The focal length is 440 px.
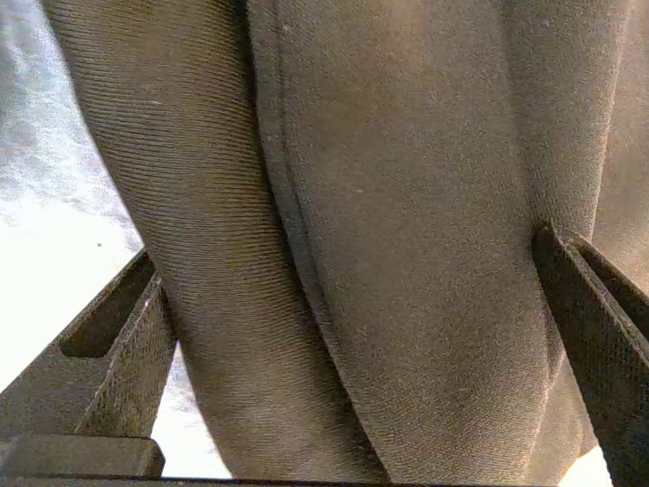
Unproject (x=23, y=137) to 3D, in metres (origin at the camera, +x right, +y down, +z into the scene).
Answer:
(-0.073, -0.026, 0.108)

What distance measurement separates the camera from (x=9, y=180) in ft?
0.355

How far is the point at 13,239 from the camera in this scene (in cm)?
11.1

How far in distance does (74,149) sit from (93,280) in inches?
1.40

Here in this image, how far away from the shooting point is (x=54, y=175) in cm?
11.3

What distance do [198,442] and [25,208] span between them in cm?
9.0

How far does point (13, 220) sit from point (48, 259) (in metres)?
0.012

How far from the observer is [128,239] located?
125 millimetres

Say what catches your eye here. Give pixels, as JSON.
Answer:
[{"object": "garment", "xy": [410, 203]}]

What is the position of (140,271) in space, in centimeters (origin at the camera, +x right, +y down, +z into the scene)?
(-4.2, 0.6, 10.1)

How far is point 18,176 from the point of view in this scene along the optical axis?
0.358 ft

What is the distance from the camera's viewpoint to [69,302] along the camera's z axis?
121mm

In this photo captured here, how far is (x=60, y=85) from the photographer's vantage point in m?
0.109

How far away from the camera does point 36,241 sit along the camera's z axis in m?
0.114
